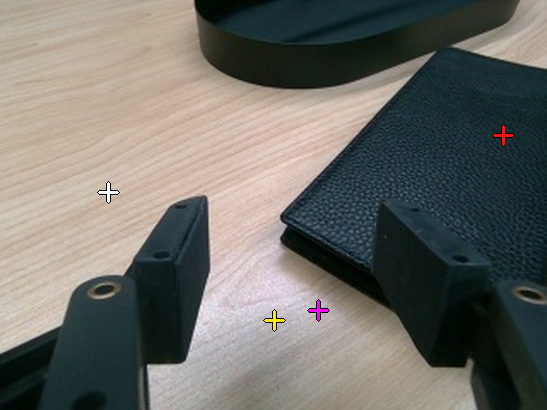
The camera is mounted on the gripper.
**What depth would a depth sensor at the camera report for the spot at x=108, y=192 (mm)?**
183 mm

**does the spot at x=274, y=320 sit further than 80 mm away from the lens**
Yes

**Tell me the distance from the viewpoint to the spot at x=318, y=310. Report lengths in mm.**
144 mm

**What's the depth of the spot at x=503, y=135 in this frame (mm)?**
191 mm

